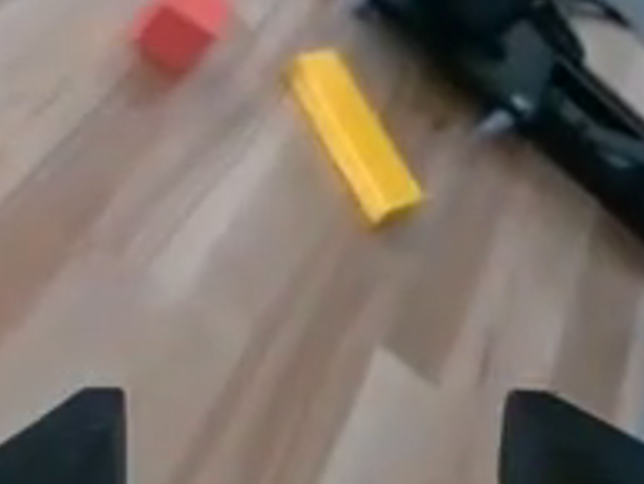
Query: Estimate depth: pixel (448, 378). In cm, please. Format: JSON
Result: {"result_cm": 50.3}
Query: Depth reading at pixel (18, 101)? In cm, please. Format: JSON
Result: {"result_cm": 43.6}
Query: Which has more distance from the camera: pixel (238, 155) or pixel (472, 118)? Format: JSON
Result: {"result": "pixel (472, 118)"}
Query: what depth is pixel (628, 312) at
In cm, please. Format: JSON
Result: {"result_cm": 60.9}
